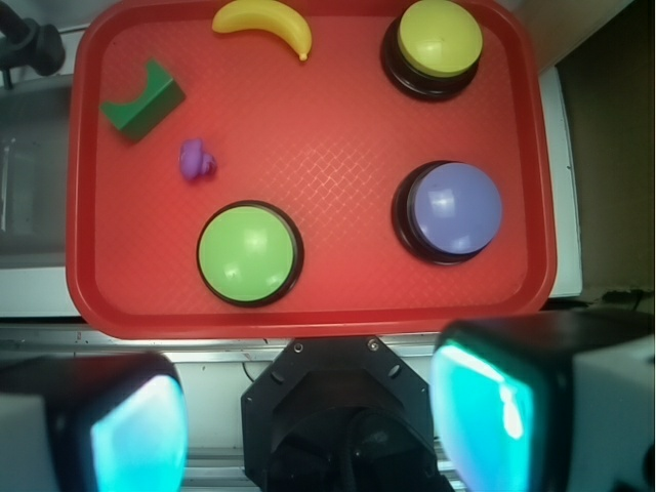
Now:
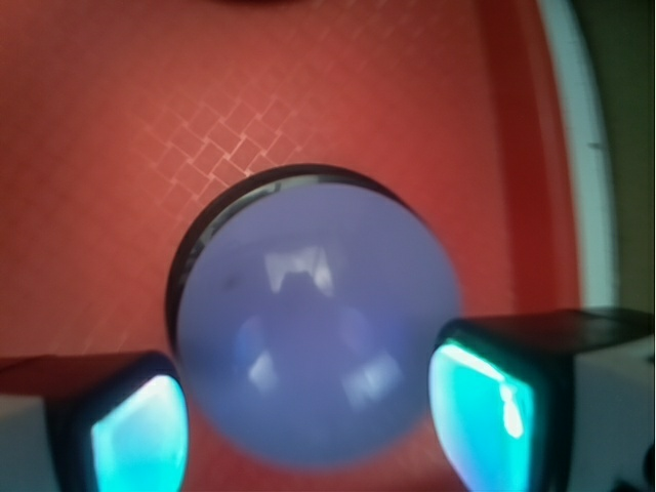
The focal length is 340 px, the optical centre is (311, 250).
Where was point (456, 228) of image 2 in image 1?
[501, 193]
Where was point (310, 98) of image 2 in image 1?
[446, 138]
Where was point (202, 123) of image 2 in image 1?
[408, 144]
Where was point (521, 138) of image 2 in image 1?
[529, 159]
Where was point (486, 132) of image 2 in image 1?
[515, 157]
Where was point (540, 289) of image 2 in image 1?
[536, 219]
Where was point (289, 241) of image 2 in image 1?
[449, 177]
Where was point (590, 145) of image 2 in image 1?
[567, 167]
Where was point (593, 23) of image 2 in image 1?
[572, 111]
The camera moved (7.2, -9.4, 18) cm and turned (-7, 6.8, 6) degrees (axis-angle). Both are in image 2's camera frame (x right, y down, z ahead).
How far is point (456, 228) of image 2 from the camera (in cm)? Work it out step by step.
In image 1: (501, 193)
Lens distortion: small
With the camera's turn undone = (501, 193) rotated by (7, -6.8, -6) degrees = (447, 136)
Disparity in y = 136 - 228 = -92 px
Pixels from centre = 136 - 250 = -114 px
Depth = (focal length · move down - pixels from centre · move ahead) / disparity = (340 · (-9.4) - (-114) · 18) / (-92) = (-3196 - (-2052)) / (-92) = -1144 / (-92) = 12.4 cm
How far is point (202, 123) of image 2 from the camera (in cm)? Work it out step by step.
In image 1: (408, 144)
Lens distortion: small
With the camera's turn undone = (408, 144) rotated by (7, -6.8, -6) degrees = (355, 92)
Disparity in x = 355 - 202 = 153 px
Pixels from centre = 355 - 311 = 44 px
Depth = (focal length · move right - pixels from centre · move ahead) / disparity = (340 · 7.2 - 44 · 18) / 153 = (2448 - 792) / 153 = 1656 / 153 = 10.8 cm
